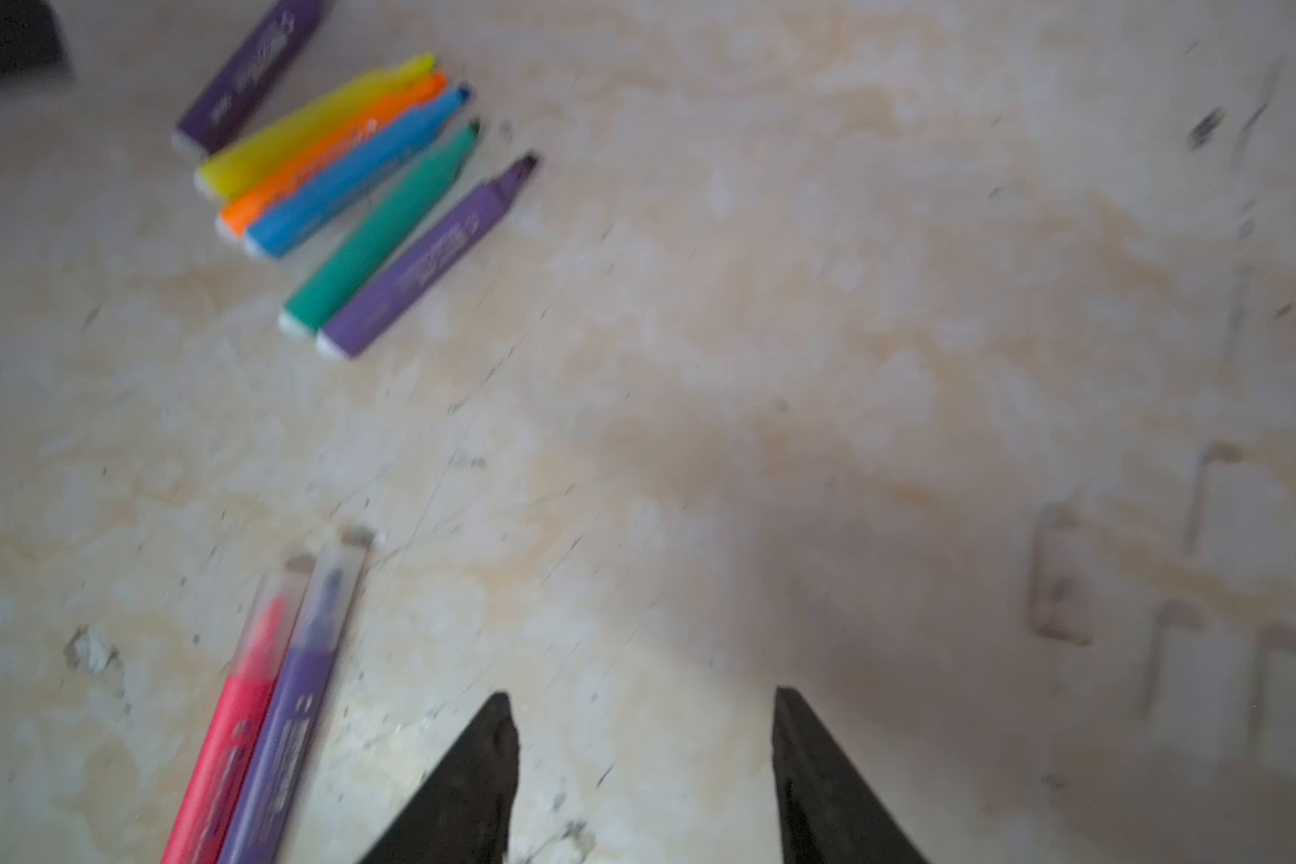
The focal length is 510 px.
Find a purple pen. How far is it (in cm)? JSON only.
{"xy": [456, 232], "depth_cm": 22.6}
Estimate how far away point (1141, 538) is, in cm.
18.6
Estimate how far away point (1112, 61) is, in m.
0.236
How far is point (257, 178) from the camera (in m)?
0.247
